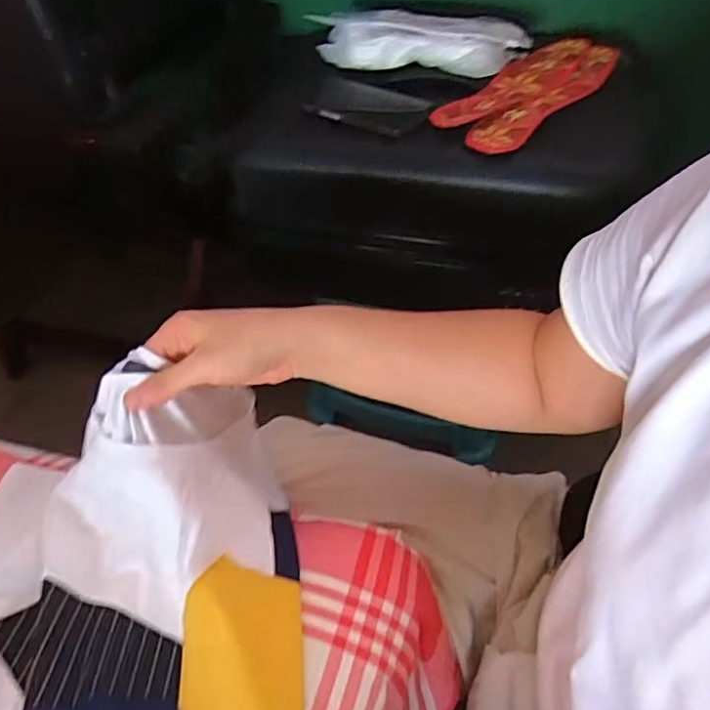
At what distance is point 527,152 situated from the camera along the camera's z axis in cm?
56.9

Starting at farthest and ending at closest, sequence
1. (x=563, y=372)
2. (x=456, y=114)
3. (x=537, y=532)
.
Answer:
(x=456, y=114)
(x=537, y=532)
(x=563, y=372)

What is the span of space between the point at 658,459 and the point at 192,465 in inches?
11.17

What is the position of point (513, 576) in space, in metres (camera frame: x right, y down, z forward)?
(0.130, 0.182, 0.485)

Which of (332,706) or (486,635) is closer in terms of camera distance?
(332,706)

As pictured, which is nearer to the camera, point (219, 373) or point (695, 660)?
point (695, 660)

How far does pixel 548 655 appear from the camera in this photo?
1.323ft

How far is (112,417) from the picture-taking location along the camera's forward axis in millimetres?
392

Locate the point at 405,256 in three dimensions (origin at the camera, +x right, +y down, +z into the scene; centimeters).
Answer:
(5.9, -11.5, 66.2)

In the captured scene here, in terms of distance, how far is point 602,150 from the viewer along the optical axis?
0.579 m

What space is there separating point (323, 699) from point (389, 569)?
0.094m

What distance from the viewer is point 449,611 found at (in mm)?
484

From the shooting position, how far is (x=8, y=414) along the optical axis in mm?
1064

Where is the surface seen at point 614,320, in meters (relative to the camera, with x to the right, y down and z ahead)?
(0.139, -0.019, 0.308)

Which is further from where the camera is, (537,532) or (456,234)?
(456,234)

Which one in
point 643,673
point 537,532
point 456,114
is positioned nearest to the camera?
point 643,673

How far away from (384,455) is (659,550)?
0.325 m

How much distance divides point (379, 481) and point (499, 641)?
155 mm

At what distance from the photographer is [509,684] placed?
0.439 metres

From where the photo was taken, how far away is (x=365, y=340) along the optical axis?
0.424 metres

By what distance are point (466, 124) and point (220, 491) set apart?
43.8 cm

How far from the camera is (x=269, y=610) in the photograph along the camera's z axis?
0.372m

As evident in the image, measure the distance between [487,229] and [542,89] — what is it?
176mm
